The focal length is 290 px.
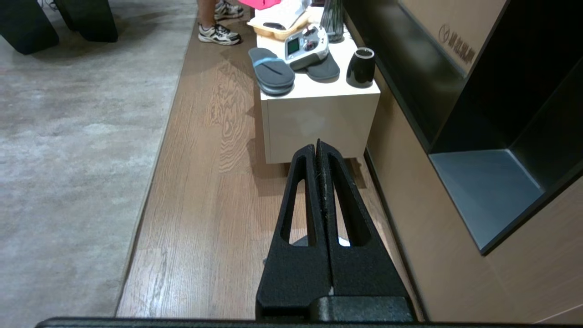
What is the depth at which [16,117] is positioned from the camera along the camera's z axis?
55.05 inches

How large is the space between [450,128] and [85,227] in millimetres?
1201

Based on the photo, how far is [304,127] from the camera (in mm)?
997

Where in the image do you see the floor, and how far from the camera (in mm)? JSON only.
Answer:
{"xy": [200, 191], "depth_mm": 1141}

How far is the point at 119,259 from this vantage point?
0.947m

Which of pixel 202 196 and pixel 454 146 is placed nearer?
pixel 454 146

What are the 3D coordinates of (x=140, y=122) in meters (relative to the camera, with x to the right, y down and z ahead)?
(-0.718, -0.184, 1.403)

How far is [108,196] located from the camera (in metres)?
1.111

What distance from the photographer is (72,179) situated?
3.808 ft

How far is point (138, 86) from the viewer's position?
1597 mm

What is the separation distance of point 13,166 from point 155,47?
1060 mm

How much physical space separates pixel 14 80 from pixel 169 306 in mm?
1624

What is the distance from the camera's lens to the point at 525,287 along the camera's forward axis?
1.618 ft

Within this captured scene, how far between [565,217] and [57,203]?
144.4 centimetres

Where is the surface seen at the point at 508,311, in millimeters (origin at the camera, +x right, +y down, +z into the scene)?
(410, 283, 531)

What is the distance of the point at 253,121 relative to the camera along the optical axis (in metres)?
1.431

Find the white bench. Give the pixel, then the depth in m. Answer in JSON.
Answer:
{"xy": [319, 119], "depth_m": 0.980}

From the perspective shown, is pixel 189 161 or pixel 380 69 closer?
pixel 380 69

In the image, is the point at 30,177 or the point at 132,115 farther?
the point at 132,115
